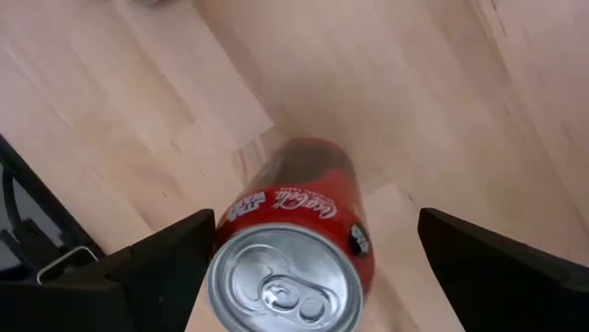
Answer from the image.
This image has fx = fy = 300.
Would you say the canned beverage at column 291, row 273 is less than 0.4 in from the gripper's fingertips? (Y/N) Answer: N
